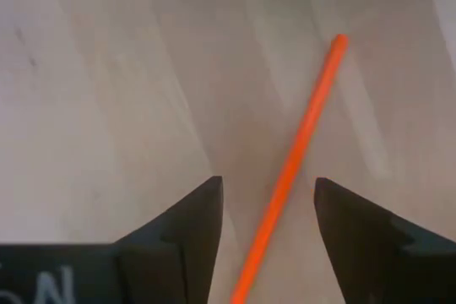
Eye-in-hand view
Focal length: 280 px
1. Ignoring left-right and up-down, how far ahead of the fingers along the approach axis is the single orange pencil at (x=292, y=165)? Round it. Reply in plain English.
Along where the gripper points, the separation between its tips and the single orange pencil at (x=292, y=165) is 4 cm.
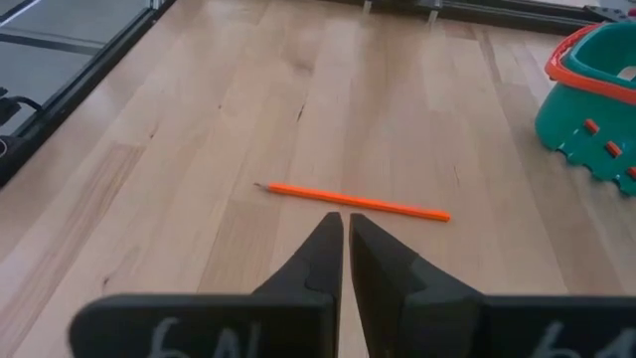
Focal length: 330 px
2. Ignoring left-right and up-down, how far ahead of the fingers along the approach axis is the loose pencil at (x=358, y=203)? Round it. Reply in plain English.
Along where the gripper points, the separation between its tips and the loose pencil at (x=358, y=203) is 17 cm.
